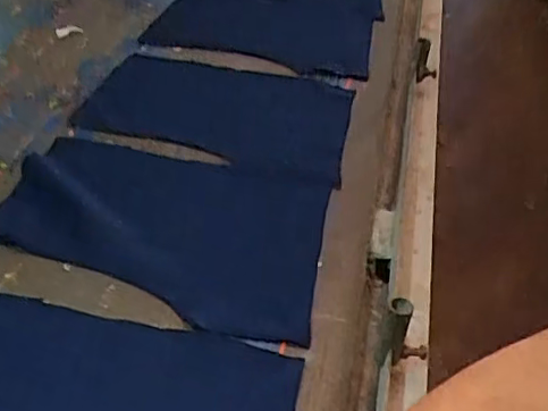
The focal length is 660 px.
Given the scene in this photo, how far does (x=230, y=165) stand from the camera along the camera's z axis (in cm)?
76.4

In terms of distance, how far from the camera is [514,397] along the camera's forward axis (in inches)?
13.67

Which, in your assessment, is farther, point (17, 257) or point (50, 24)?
point (50, 24)

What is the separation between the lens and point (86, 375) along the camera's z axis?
52.8cm

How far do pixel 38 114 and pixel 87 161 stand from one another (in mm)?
153

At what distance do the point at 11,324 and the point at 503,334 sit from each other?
2019 mm

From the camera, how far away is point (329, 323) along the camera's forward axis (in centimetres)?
59.9

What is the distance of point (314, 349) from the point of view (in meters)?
0.573

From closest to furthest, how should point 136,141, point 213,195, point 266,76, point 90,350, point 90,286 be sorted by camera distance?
point 90,350, point 90,286, point 213,195, point 136,141, point 266,76

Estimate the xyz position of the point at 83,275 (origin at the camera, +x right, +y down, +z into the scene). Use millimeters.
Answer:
(-181, 66, 622)

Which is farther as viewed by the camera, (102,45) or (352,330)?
(102,45)

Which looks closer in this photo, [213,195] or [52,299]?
[52,299]

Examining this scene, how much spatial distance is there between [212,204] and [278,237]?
0.264 feet

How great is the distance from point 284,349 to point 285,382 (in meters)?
0.031

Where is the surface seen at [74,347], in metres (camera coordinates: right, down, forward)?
(-0.168, 0.120, 0.548)

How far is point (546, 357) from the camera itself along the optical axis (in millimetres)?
352

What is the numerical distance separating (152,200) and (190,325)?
0.183 metres

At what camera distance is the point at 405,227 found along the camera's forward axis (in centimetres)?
71.8

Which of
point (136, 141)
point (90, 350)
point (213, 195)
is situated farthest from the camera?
point (136, 141)

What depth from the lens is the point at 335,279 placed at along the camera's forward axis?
0.658 metres

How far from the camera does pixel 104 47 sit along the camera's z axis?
1007 millimetres

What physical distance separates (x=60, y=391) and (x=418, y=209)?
42.0 cm

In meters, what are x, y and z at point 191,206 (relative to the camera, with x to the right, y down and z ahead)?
(-0.089, 0.001, 0.710)
